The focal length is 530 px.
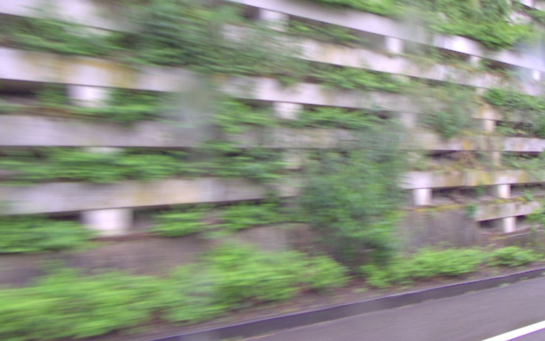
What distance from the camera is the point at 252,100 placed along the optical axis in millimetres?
6641

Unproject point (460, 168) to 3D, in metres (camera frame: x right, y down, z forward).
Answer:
(3.09, -0.03, 8.46)

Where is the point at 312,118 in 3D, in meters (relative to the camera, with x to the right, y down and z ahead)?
(0.52, -0.65, 6.83)

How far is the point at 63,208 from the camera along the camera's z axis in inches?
196

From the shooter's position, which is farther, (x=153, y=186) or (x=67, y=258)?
(x=153, y=186)

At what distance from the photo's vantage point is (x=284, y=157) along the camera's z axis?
6.41 meters

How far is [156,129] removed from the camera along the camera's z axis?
5.65 metres

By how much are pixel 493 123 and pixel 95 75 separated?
725 cm

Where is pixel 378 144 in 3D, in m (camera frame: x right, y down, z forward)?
(1.46, -0.35, 7.21)

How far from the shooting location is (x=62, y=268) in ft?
15.6

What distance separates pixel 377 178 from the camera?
22.8 ft

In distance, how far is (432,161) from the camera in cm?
841

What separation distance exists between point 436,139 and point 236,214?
4.06m

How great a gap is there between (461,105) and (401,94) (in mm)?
1132

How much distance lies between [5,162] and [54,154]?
55 cm

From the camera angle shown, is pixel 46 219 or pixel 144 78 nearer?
pixel 46 219

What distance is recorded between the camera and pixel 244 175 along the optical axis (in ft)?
19.7

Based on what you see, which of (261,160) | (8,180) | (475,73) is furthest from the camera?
(475,73)

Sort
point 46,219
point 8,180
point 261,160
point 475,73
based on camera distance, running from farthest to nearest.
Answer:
1. point 475,73
2. point 261,160
3. point 46,219
4. point 8,180

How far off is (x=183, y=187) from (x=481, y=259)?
13.6ft

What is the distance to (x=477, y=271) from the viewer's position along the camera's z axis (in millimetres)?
7023

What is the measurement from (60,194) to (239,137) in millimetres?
2062

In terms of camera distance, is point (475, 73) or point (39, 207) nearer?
point (39, 207)
